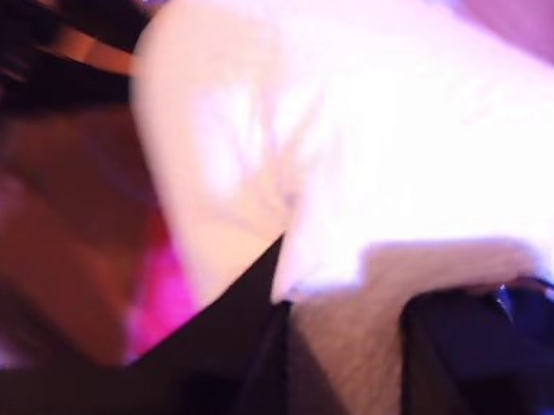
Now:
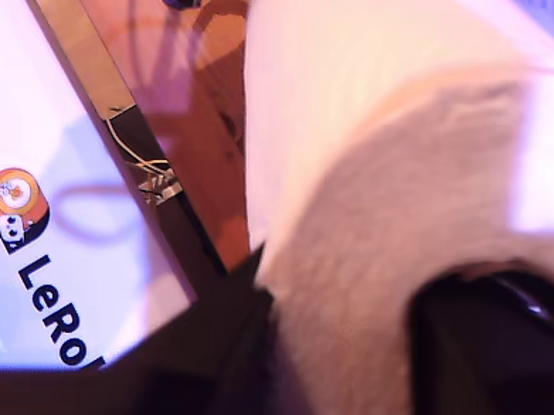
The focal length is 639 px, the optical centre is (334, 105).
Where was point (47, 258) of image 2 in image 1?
out of view
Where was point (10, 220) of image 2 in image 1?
out of view
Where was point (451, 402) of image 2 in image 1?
on the gripper
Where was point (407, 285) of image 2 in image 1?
moved
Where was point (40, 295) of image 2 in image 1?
out of view
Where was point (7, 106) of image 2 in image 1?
out of view
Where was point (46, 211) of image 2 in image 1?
out of view
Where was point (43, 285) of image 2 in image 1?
out of view
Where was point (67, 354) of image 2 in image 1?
out of view
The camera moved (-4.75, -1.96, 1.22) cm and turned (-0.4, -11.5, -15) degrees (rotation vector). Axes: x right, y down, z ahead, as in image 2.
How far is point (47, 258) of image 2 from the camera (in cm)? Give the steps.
Same point in image 1: out of view, so can't triangulate
Estimated depth ≈ 38.9 cm
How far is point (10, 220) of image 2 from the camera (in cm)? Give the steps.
Same point in image 1: out of view, so can't triangulate
Estimated depth ≈ 39.2 cm
